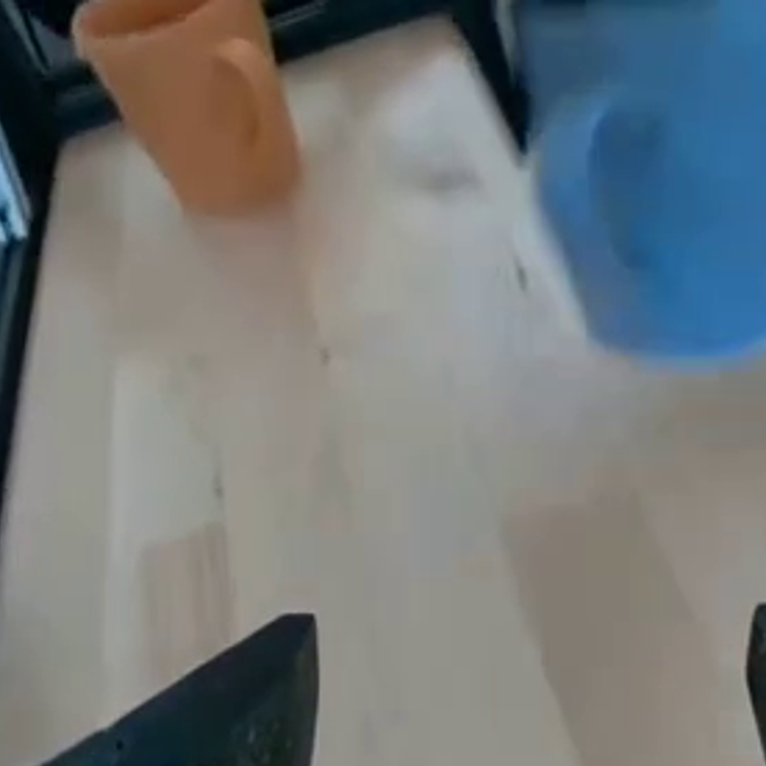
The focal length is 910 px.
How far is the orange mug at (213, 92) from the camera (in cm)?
43.2
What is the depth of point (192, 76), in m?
0.401
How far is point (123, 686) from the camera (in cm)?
29.6
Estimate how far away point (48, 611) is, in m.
0.325
